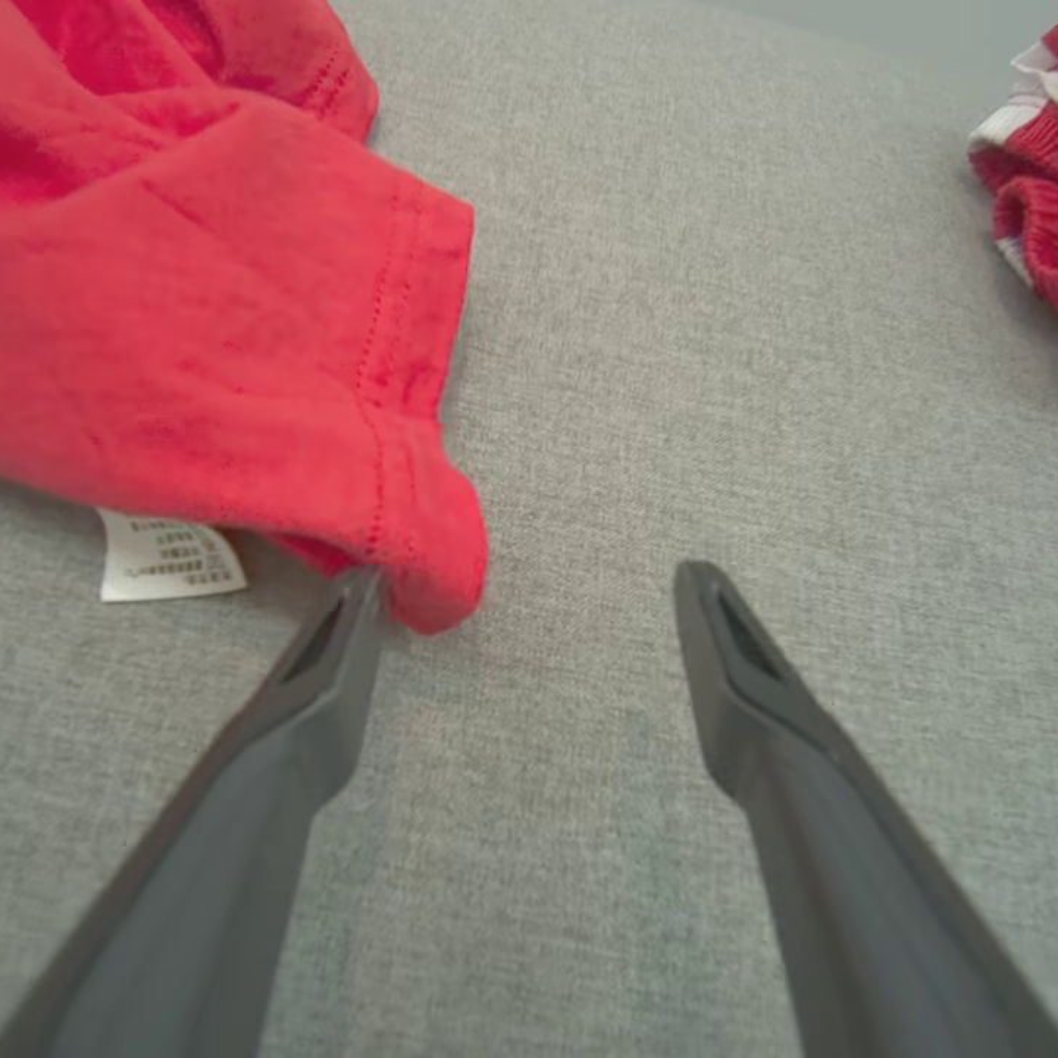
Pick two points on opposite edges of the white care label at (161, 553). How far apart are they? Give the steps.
Real span ~ 2.4 cm
Endpoints: (106, 555), (234, 551)
Span in pixels = sqrt((234 - 106)**2 + (555 - 551)**2) = 128 px
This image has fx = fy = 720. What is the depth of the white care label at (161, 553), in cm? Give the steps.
Distance = focal length * real span / span in pixels = 720 * 2.4 / 128 = 13.5 cm
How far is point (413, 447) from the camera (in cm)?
12.1
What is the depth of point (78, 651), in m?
0.126
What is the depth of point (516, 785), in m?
0.126
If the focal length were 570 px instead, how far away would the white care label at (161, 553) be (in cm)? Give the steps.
Distance = focal length * real span / span in pixels = 570 * 2.4 / 128 = 10.7 cm
